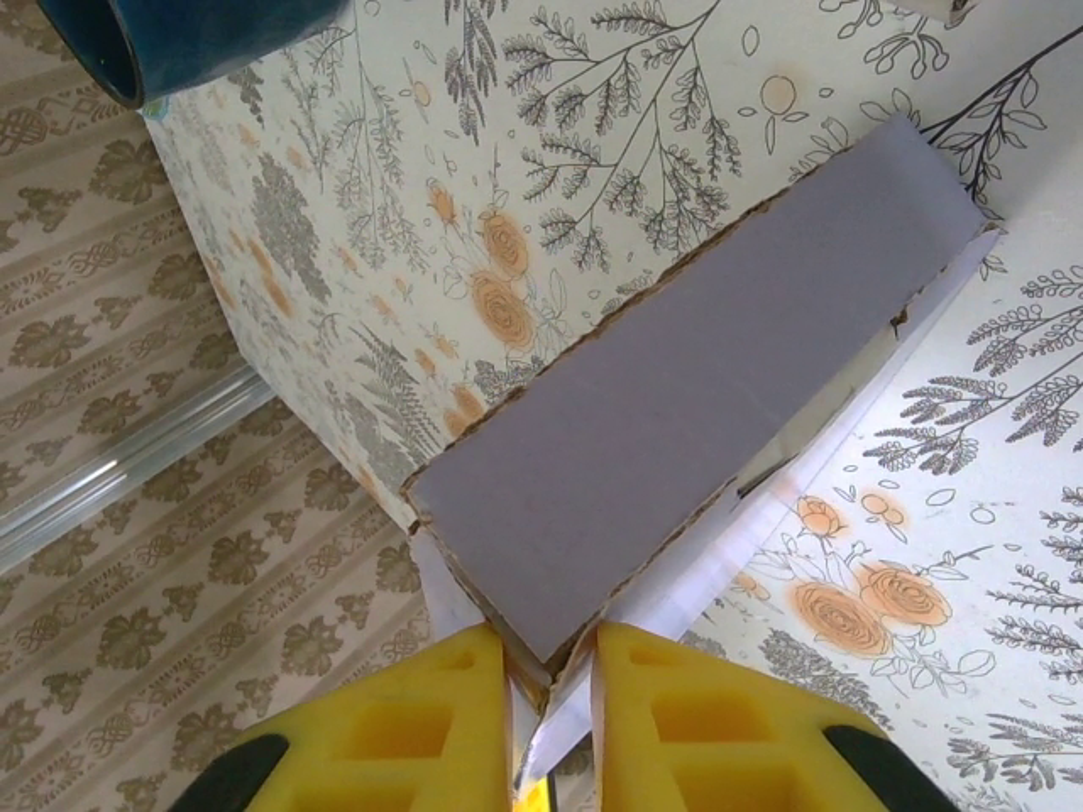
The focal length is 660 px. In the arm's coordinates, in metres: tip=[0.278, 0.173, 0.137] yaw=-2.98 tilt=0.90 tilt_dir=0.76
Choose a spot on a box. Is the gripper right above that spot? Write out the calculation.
Box: at (588, 503)
Going straight down, the gripper lands at: (625, 585)
Error right in the image ≈ -0.007 m
Error up in the image ≈ 0.017 m
Image right, in the arm's axes = (cos(yaw), sin(yaw)) = (cos(-2.98), sin(-2.98)) = (-0.987, -0.161)
Image up, in the arm's axes = (-sin(yaw), cos(yaw)) = (0.161, -0.987)
Move = error right × image right + error up × image up = -0.007 × (-0.987, -0.161) + 0.017 × (0.161, -0.987) = (0.010, -0.016) m
Goal = tip + move = (0.278, 0.173) + (0.010, -0.016) = (0.288, 0.157) m
Length of the move = √(0.010² + (-0.016)²) = 0.019 m
Lined up (within 0.02 m)? 0.019 < 0.02, so yes
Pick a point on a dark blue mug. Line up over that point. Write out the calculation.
Dark blue mug: at (144, 49)
Going straight down, the gripper lands at: (625, 585)
Error right in the image ≈ -0.211 m
Error up in the image ≈ 0.010 m
Image right, in the arm's axes = (cos(yaw), sin(yaw)) = (cos(-2.98), sin(-2.98)) = (-0.987, -0.161)
Image up, in the arm's axes = (-sin(yaw), cos(yaw)) = (0.161, -0.987)
Move = error right × image right + error up × image up = -0.211 × (-0.987, -0.161) + 0.010 × (0.161, -0.987) = (0.210, 0.024) m
Goal = tip + move = (0.278, 0.173) + (0.210, 0.024) = (0.488, 0.197) m
Length of the move = √(0.210² + 0.024²) = 0.211 m
Lined up already (within 0.02 m)? 0.211 ≥ 0.02, so no
